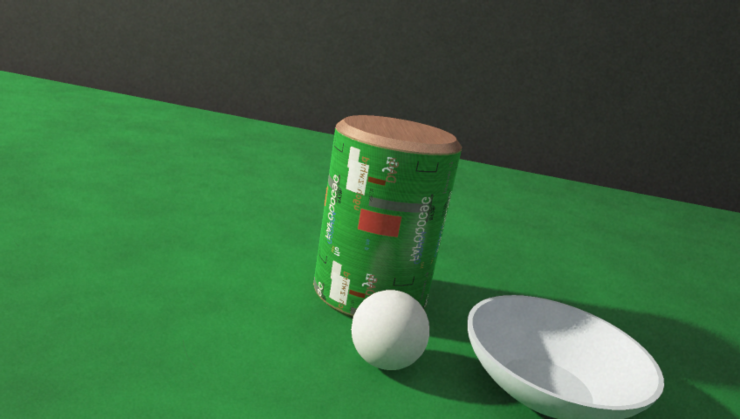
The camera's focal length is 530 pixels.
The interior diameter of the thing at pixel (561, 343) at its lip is 3.5 inches.
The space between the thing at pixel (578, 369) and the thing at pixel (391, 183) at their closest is 1.4 inches.
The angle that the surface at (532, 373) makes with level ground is 0 degrees.
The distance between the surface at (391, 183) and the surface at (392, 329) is 3.0 inches.
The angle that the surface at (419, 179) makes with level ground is 90 degrees.
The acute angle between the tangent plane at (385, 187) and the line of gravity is 0 degrees.
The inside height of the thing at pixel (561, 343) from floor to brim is 1.0 inches.
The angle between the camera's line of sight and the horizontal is 19 degrees.
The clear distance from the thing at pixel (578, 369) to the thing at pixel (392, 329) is 0.8 inches.
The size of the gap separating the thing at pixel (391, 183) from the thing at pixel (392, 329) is 0.5 inches.
